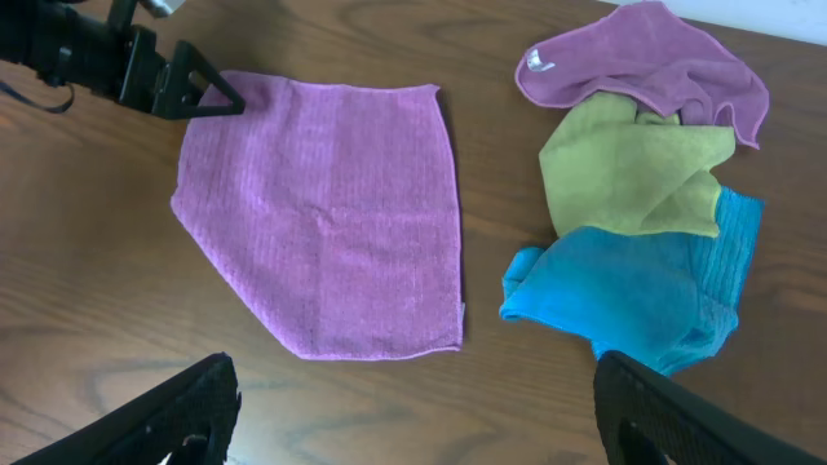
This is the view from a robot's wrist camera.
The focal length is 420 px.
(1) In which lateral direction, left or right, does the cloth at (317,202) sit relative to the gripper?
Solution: left
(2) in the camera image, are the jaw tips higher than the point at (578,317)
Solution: no
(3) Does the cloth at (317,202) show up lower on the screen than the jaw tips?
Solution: no
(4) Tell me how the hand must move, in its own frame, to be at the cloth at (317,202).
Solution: left by 9.8 cm, then down by 8.2 cm, then forward by 33.5 cm
